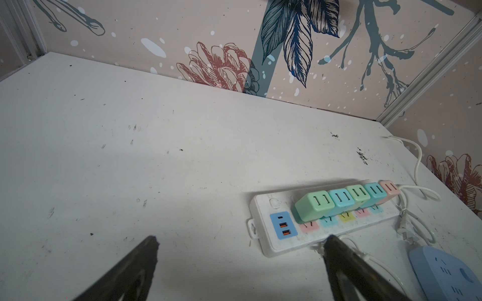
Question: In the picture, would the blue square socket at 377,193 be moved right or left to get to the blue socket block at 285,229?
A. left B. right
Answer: A

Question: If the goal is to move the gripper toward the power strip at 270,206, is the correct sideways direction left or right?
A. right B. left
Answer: A

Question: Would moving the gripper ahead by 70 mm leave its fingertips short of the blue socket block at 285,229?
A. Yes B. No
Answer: A

